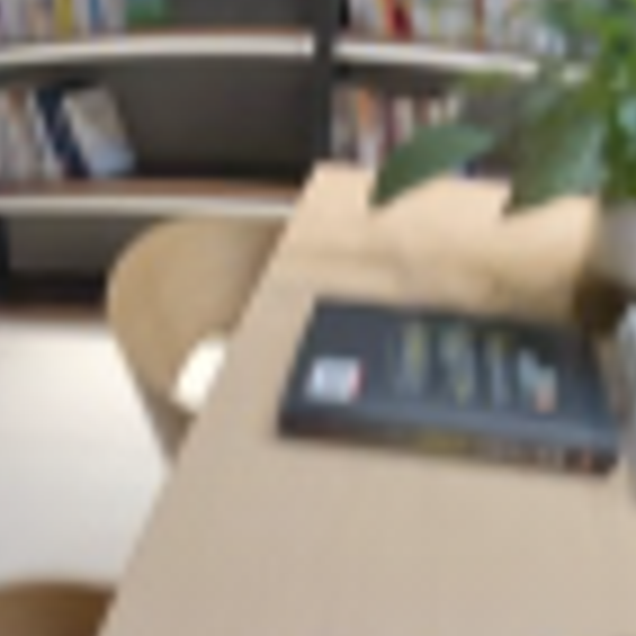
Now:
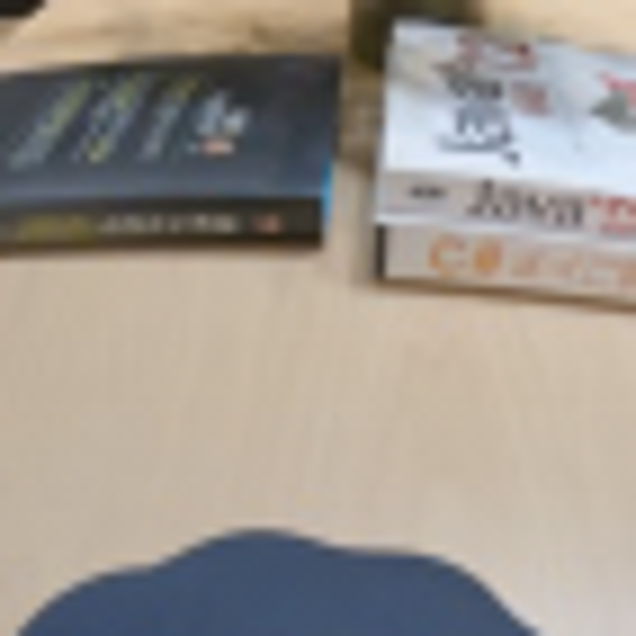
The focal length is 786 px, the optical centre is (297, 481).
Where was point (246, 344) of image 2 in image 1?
[585, 538]
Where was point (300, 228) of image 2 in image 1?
[602, 463]
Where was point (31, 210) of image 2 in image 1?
[430, 428]
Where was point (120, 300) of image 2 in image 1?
[497, 500]
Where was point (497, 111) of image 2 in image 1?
out of view
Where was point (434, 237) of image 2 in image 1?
out of view
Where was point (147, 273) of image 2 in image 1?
[507, 483]
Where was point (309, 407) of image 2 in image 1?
[630, 579]
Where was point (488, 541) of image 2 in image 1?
out of view
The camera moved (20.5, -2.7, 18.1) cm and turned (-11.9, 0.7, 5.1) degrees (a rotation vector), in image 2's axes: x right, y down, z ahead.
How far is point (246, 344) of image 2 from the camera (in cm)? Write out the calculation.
Match in image 1: (585, 538)
Lens distortion: too large to triangulate
Depth ~ 31.7 cm
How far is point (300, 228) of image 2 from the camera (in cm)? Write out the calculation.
Match in image 1: (602, 463)
Lens distortion: too large to triangulate
Depth ~ 34.4 cm
